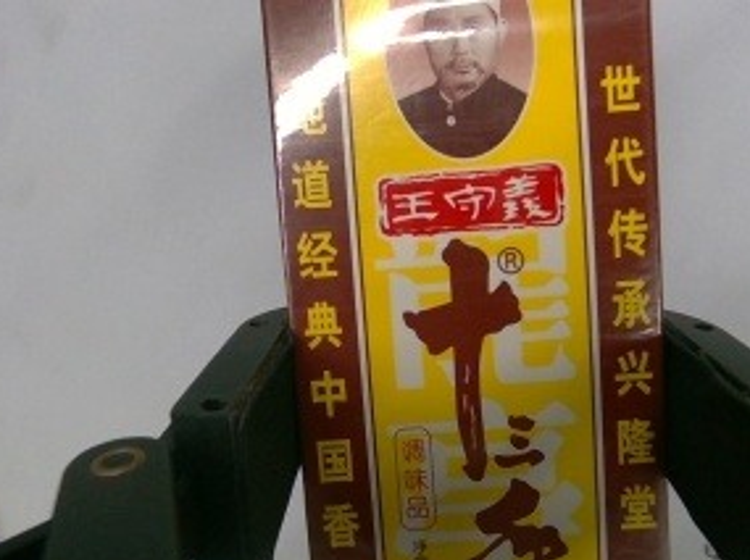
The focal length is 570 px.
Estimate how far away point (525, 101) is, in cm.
7.9
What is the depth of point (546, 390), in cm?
8.2
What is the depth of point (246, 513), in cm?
6.6
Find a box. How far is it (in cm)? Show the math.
Pixel: (464, 106)
Edge pixels: (293, 318), (658, 298)
Size in pixels = √((658 − 293)² + (318 − 298)²) = 366 px
Real size ≈ 5.2 cm
Depth = focal length × real size ÷ size in pixels = 570 × 5.2 ÷ 366 = 8.1 cm
